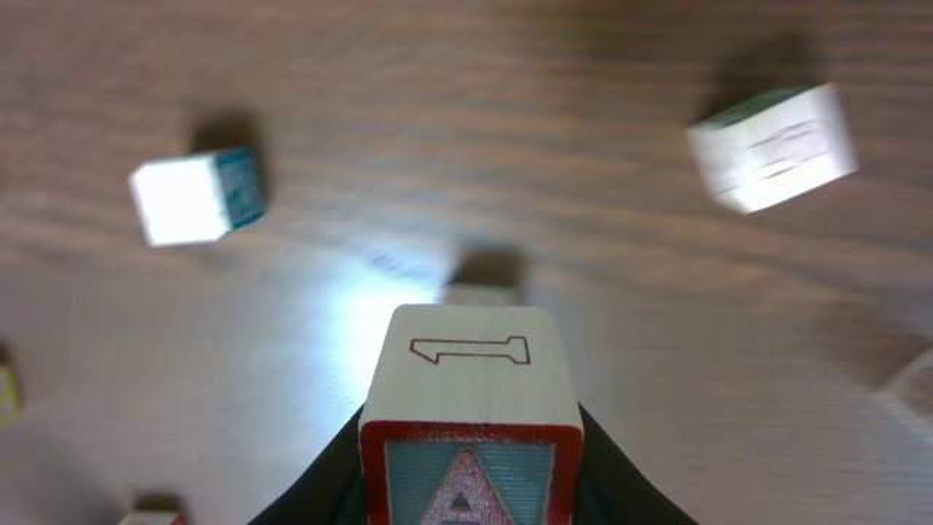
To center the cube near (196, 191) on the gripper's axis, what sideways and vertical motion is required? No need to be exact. Move the gripper 10 centimetres left and 2 centimetres up.
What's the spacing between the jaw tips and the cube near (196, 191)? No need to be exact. 14 centimetres away.
